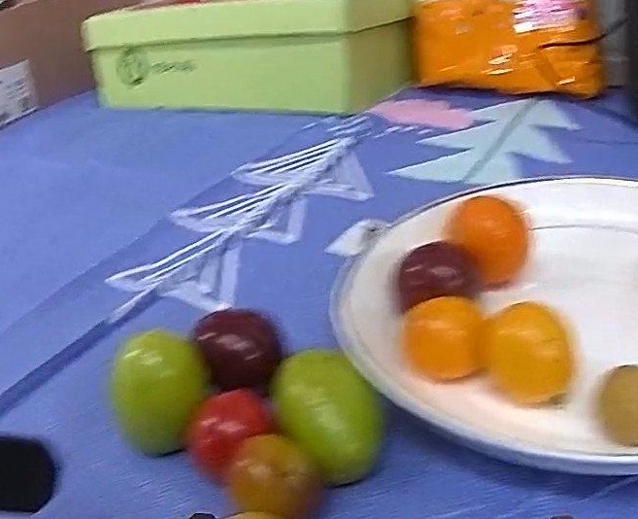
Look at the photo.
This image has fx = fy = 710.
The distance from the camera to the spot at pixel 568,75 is 49.2 cm.
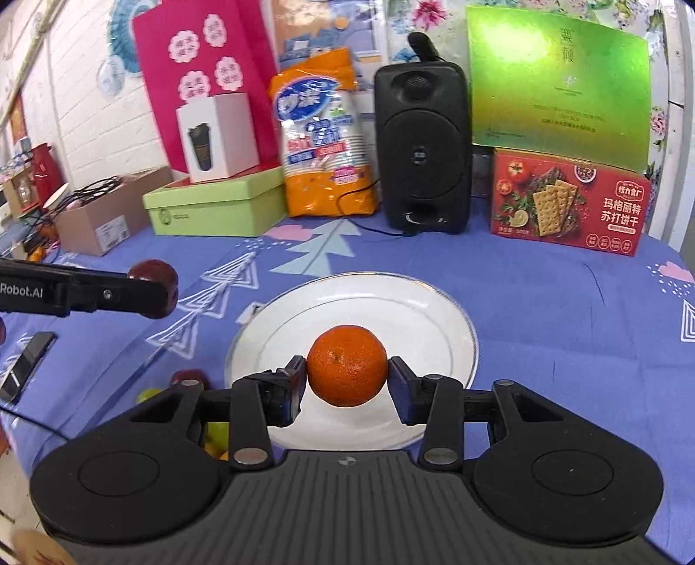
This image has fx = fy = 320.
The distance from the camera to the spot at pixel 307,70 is 41.6 cm.
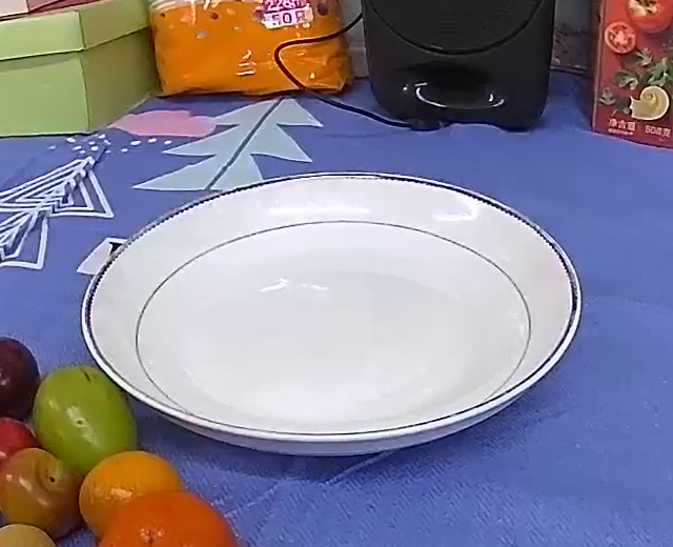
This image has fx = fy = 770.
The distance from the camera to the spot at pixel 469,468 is 25.5 cm.
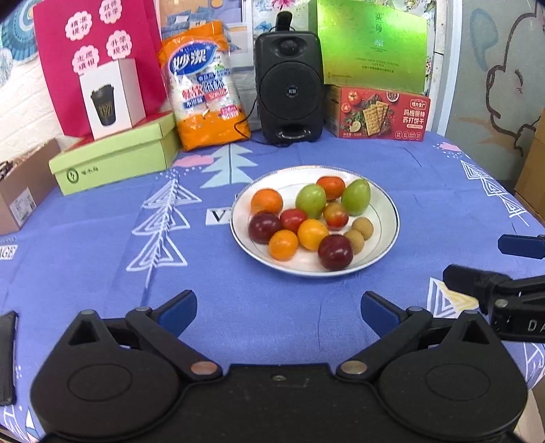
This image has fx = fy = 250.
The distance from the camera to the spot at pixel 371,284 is 23.8 cm.
